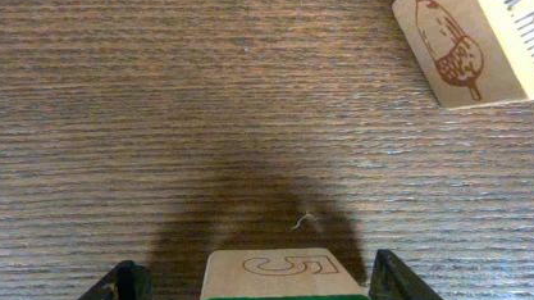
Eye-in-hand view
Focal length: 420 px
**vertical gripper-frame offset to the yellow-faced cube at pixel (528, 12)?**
Up 6.0 centimeters

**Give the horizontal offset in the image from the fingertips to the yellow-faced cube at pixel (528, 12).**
Right 5.1 centimeters

